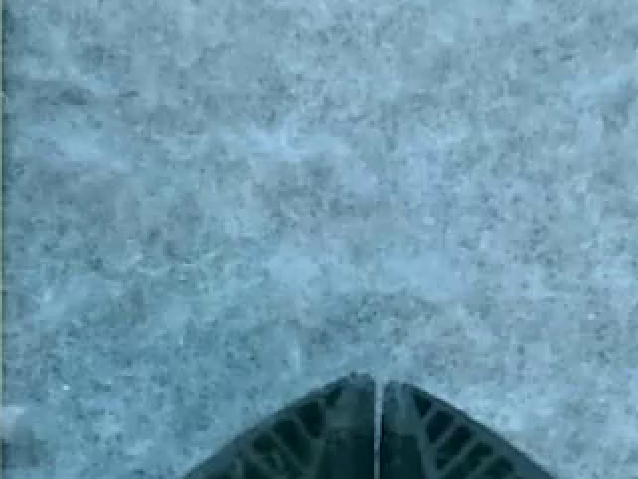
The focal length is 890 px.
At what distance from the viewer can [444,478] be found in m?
0.10

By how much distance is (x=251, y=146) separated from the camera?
0.15 meters

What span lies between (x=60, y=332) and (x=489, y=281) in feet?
0.23

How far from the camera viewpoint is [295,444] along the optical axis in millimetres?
113

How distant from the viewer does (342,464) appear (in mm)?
112

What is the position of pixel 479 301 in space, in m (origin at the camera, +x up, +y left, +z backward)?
(-0.010, -0.025, -0.138)

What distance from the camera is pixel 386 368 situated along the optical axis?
139 mm

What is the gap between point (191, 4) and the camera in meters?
0.16

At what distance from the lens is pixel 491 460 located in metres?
0.11

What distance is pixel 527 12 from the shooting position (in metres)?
0.14

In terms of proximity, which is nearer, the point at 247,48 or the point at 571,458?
the point at 571,458

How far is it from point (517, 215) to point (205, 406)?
58mm

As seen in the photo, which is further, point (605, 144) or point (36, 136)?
point (36, 136)

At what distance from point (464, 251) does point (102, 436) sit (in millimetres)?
64

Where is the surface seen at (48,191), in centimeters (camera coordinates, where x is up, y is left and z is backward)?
(0.8, 4.5, -15.6)

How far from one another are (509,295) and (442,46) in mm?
43

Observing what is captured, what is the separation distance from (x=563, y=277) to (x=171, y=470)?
0.223 ft

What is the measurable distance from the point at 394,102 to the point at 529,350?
46 millimetres

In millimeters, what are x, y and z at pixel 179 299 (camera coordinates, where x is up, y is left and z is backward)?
(-10, 22, -148)

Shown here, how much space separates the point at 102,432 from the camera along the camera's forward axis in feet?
0.48
